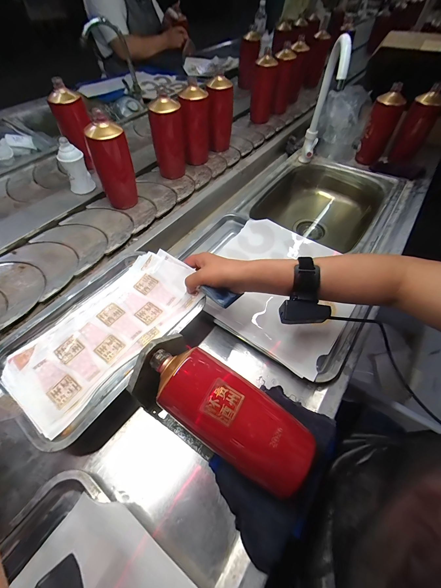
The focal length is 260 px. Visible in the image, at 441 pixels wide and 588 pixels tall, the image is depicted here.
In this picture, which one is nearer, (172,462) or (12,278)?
(172,462)

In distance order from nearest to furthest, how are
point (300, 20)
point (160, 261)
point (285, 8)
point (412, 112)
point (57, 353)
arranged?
point (57, 353), point (160, 261), point (412, 112), point (300, 20), point (285, 8)

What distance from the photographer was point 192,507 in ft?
1.053

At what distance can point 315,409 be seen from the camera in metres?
0.384

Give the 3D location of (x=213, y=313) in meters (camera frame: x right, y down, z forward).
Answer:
(-0.014, 0.036, 0.475)

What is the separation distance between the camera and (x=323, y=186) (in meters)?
0.893

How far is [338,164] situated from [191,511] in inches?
38.80

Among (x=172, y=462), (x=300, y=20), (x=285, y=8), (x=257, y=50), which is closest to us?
(x=172, y=462)

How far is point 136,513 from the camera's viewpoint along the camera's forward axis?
32.2 centimetres

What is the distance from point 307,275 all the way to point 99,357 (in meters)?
0.334

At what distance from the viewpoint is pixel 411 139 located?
0.882 meters

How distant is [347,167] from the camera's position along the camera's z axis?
853 millimetres

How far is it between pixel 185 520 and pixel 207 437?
0.420 feet

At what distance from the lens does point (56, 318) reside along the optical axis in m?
0.436

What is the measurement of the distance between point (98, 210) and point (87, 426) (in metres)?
0.513

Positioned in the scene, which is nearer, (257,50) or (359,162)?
(359,162)

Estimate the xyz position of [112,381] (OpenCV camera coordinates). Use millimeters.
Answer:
(-157, 127, 374)

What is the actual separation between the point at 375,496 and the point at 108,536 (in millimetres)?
310

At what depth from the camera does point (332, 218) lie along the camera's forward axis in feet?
2.709

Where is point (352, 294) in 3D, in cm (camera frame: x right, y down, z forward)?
(19.2, 0.0, 37.5)

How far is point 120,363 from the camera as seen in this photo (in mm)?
386

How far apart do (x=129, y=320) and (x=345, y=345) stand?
1.194ft

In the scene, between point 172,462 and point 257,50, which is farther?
point 257,50
